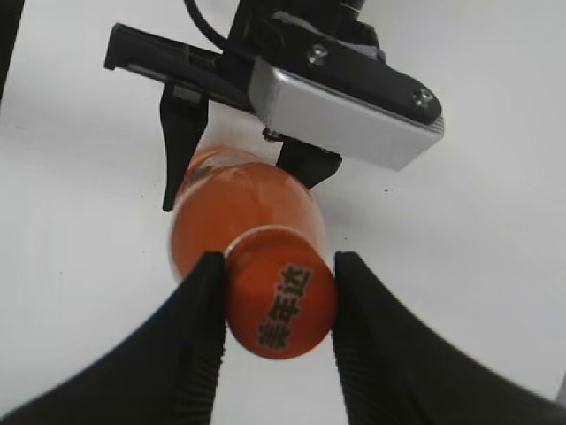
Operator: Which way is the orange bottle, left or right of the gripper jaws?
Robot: left
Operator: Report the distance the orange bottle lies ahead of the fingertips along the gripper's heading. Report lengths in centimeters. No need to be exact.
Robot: 3
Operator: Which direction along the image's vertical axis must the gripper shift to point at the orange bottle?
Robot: up
